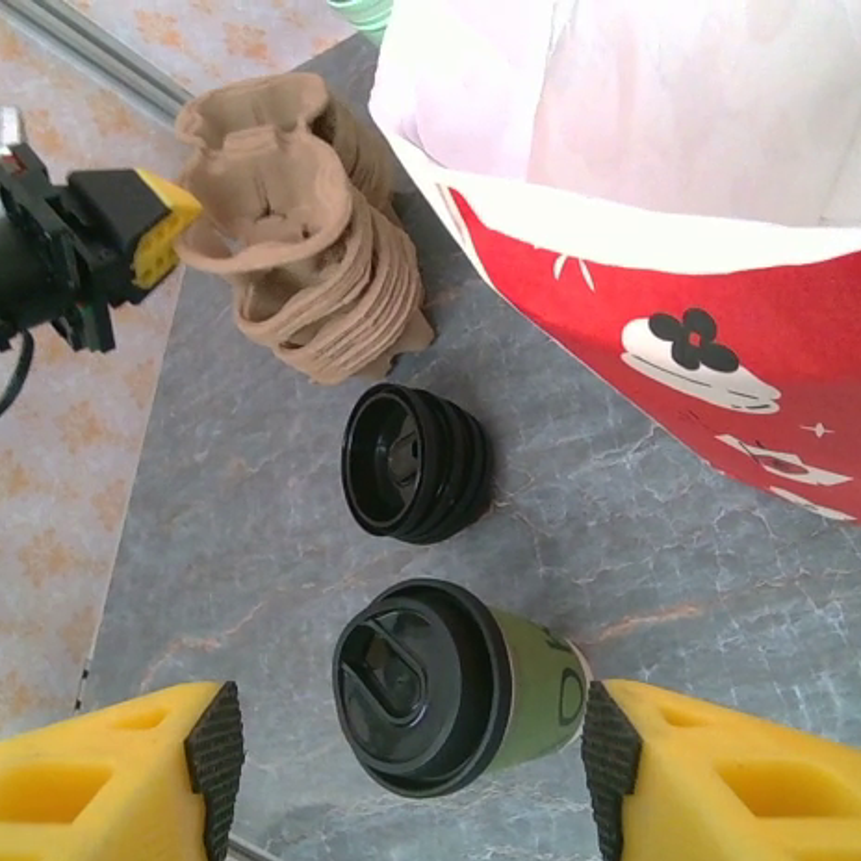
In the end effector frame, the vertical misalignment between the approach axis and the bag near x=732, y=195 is 1.3 inches up.
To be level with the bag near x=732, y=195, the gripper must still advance 9.5 inches.
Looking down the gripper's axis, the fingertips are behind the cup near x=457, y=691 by 5.6 inches.
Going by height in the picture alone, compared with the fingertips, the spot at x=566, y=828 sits lower.
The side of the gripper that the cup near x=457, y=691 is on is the right.
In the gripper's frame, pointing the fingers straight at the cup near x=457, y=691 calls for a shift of 0.7 inches right and 5.5 inches down.
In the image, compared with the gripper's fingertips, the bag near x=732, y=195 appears higher.
